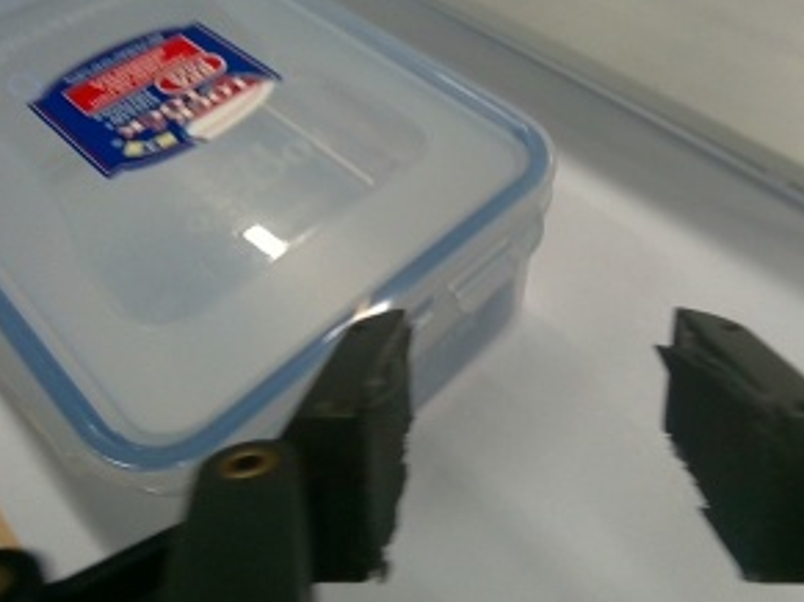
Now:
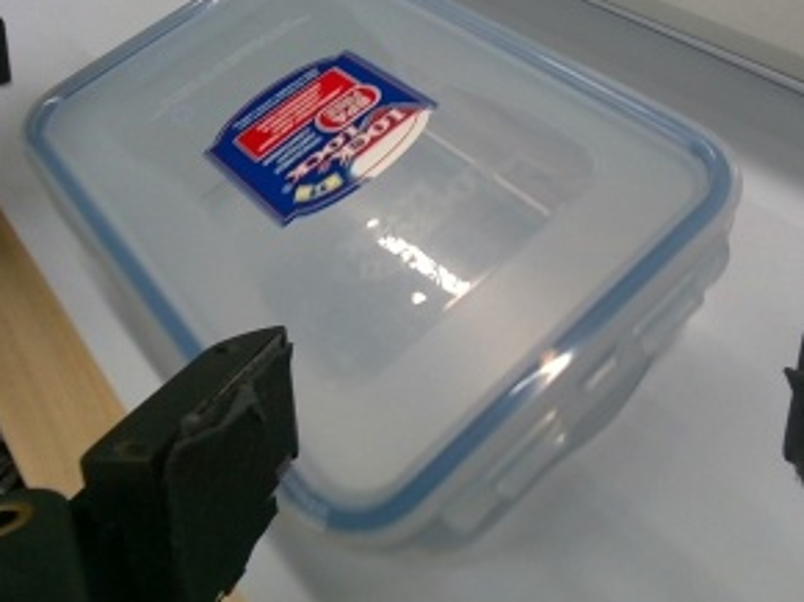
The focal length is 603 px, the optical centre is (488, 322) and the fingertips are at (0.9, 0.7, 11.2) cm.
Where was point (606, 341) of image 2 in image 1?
[422, 293]
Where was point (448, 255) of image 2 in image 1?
[276, 214]
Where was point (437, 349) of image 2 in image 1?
[257, 298]
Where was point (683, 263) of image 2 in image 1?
[499, 229]
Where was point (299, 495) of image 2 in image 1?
[98, 438]
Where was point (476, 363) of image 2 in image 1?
[294, 312]
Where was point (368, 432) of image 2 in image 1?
[178, 375]
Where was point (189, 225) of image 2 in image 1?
[1, 173]
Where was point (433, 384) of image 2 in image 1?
[249, 331]
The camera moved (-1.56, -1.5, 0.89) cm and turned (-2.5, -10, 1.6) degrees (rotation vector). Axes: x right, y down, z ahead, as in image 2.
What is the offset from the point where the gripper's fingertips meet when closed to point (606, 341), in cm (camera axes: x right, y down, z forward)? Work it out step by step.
In image 1: (422, 293)
Lens distortion: small
Corrected for the turn = (422, 293) rotated by (2.5, 10, -1.6) degrees = (526, 267)
Shift in x = 526 - 606 = -80 px
Pixels from centre = 526 - 488 = 38 px
Depth = (focal length * move right - pixels from centre * move ahead) / shift = (603 * (-1.56) - 38 * 0.89) / (-80) = (-940.68 - 33.82) / (-80) = -974.5 / (-80) = 12.2 cm
Right of the camera = (x - centre x) * depth / focal length = (606 - 488) * 12.2 / 603 = 2.4 cm
Down from the camera = (y - centre y) * depth / focal length = (341 - 322) * 12.2 / 603 = 0.4 cm
From the fingertips = (right, down, depth) - fingertips = (2.4, 0.4, 12.2) - (0.9, 0.7, 11.2) = (1.5, -0.3, 1.0) cm
Between the fingers? maybe
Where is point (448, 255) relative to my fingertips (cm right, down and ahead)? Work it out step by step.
In image 1: (276, 214)
Lens distortion: small
Corrected for the turn = (276, 214) rotated by (2.5, 10, -1.6) degrees = (384, 196)
Shift in x = 384 - 448 = -64 px
Pixels from centre = 384 - 488 = -104 px
Depth = (focal length * move right - pixels from centre * move ahead) / shift = (603 * (-1.56) - (-104) * 0.89) / (-64) = (-940.68 - (-92.56)) / (-64) = -848.12 / (-64) = 13.3 cm
Right of the camera = (x - centre x) * depth / focal length = (448 - 488) * 13.3 / 603 = -0.9 cm
Down from the camera = (y - centre y) * depth / focal length = (255 - 322) * 13.3 / 603 = -1.5 cm
From the fingertips = (right, down, depth) - fingertips = (-0.9, -1.5, 13.3) - (0.9, 0.7, 11.2) = (-1.8, -2.2, 2.1) cm
Between the fingers? no
